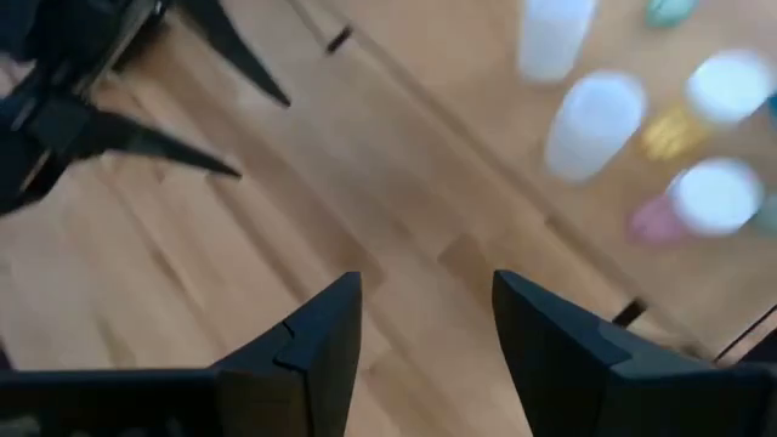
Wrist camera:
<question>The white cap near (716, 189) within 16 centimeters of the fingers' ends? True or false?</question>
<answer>True</answer>
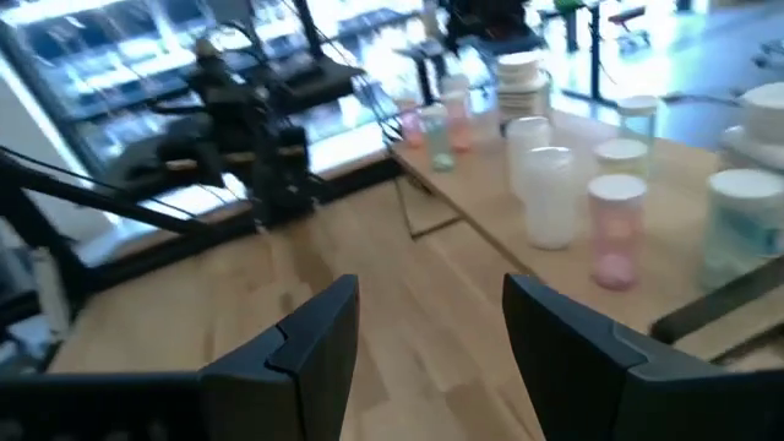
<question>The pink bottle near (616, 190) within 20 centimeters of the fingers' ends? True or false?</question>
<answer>True</answer>
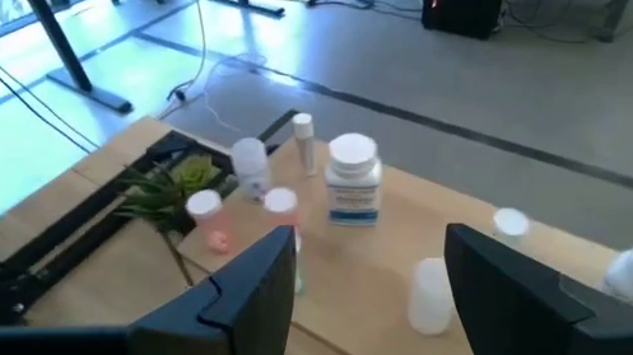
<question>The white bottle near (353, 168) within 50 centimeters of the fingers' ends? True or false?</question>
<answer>True</answer>
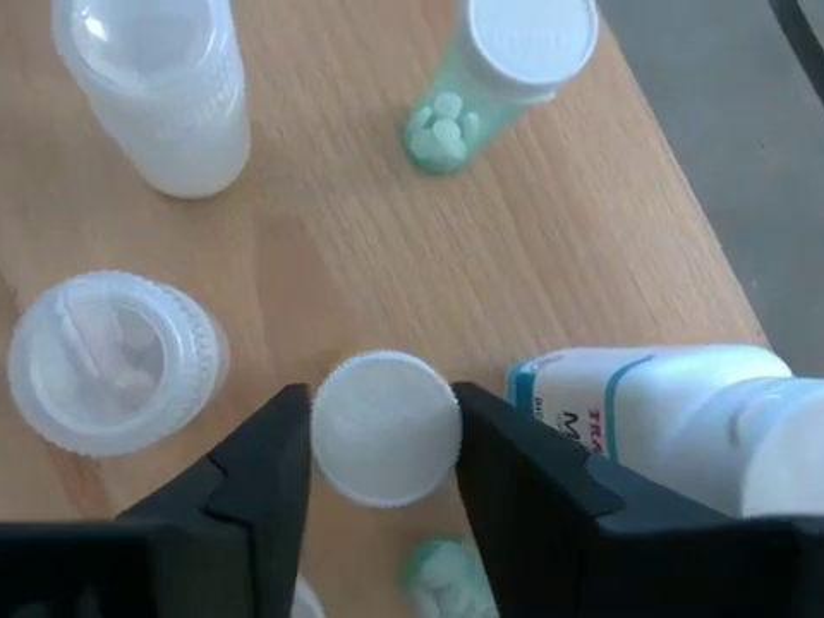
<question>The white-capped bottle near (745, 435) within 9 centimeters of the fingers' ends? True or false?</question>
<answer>True</answer>
